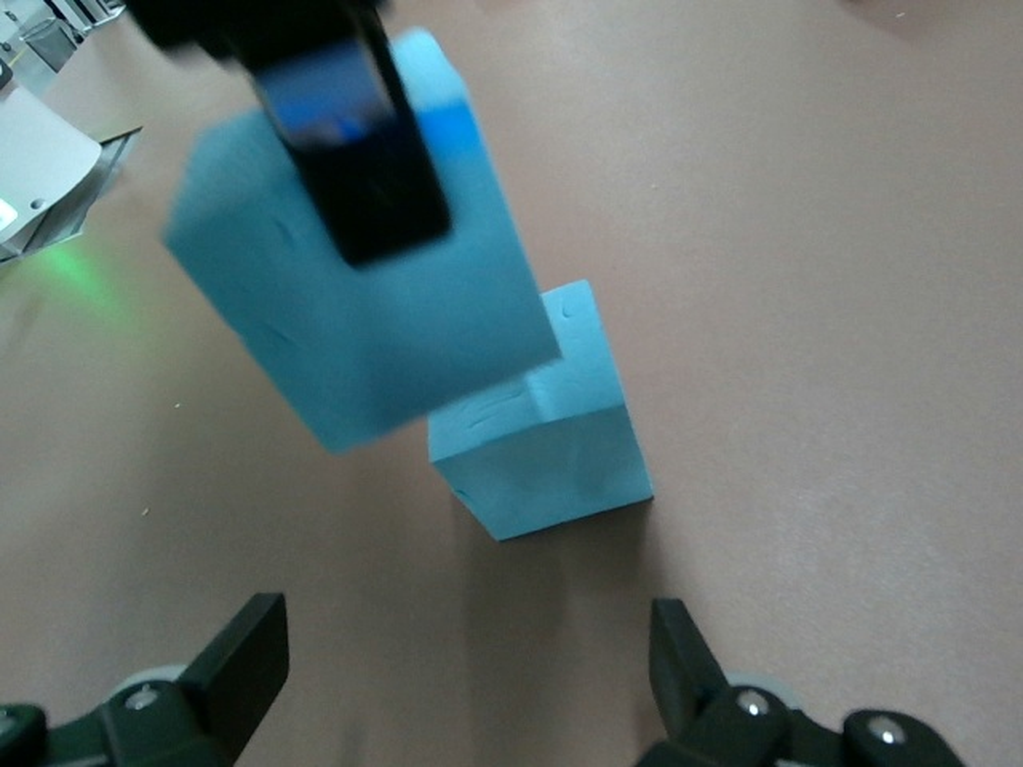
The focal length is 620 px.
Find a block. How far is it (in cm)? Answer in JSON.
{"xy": [537, 451], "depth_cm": 19.5}
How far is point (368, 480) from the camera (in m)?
0.269
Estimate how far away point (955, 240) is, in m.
0.248
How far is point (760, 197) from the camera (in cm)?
29.8
